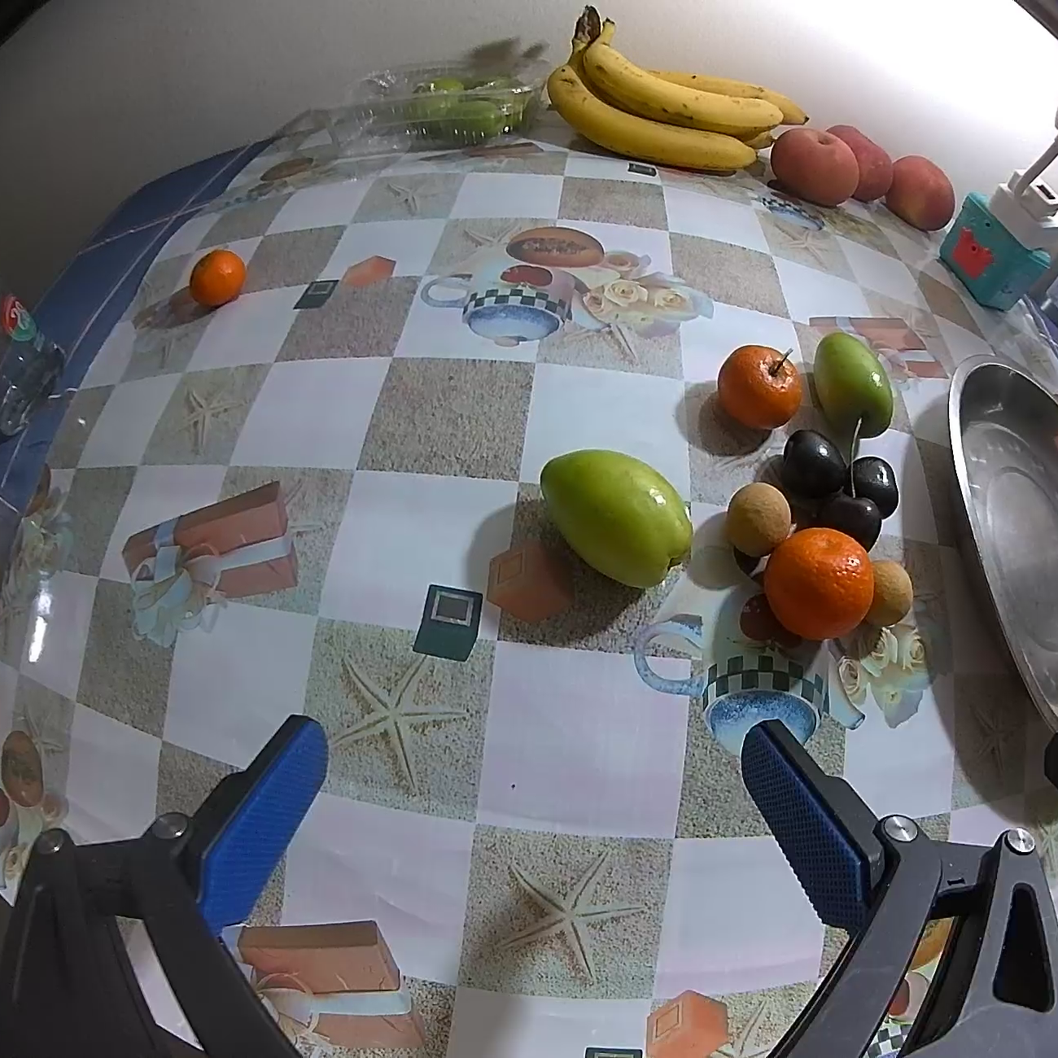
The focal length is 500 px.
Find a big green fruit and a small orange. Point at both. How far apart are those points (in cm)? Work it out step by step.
Big green fruit: at (614, 509), depth: about 14.8 cm
Small orange: at (817, 582), depth: about 14.2 cm
Difference across the image: about 7.1 cm
Depth difference = 14.8 - 14.2 = 0.6 cm
Straight-line distance = sqrt(difference across the image^2 + depth difference^2) = sqrt(7.1^2 + 0.6^2) = 7.1 cm
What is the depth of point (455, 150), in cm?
28.3
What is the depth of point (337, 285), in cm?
23.0
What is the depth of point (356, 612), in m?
0.171
